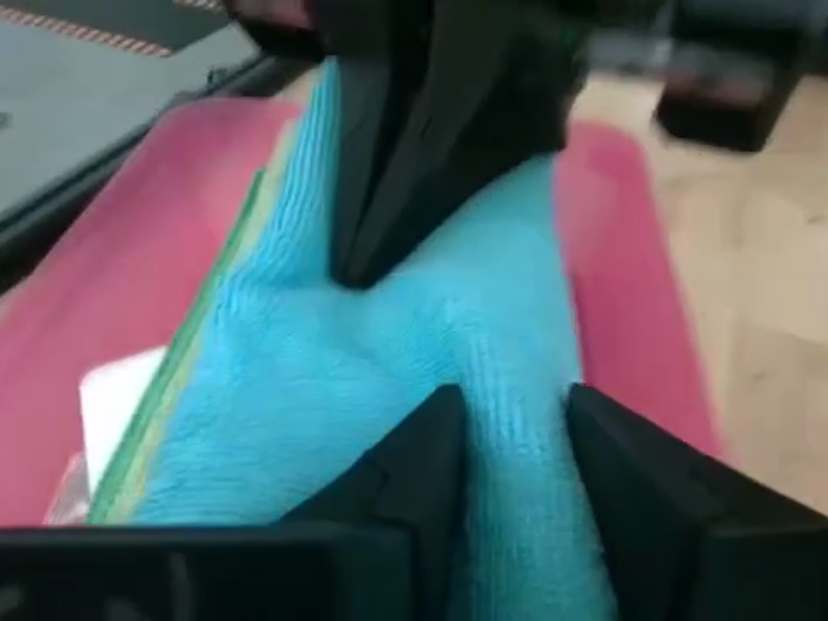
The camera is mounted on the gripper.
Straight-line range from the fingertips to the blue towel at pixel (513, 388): 8 millimeters.
